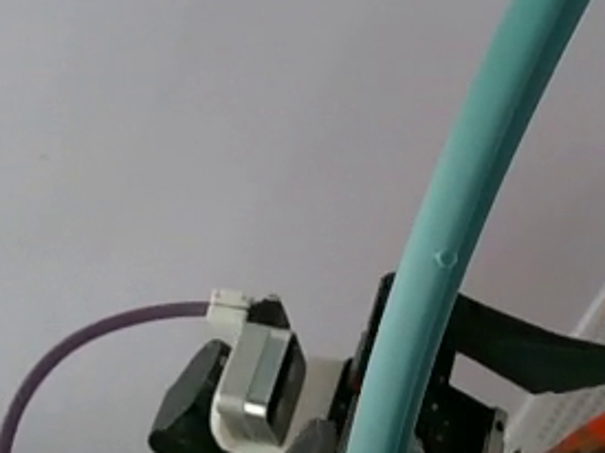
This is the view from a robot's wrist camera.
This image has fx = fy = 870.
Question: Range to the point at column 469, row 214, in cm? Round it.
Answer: 9

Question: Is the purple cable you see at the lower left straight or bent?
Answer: It is bent in a curve.

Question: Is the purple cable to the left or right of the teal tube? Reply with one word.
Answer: Left

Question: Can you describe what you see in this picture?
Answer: A curved tube crosses the right side of the view in front of black and pale mechanical parts, with a thin purple cable at the lower left and a plain greyish background.

